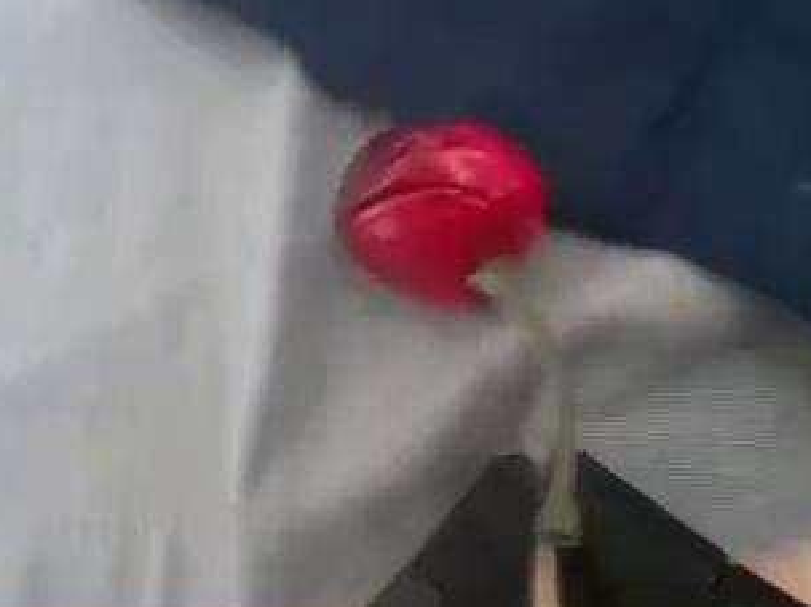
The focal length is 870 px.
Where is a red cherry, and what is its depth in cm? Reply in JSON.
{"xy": [440, 207], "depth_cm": 9.4}
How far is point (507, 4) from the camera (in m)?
0.11
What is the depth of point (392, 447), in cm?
10.4
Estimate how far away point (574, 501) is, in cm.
9.2
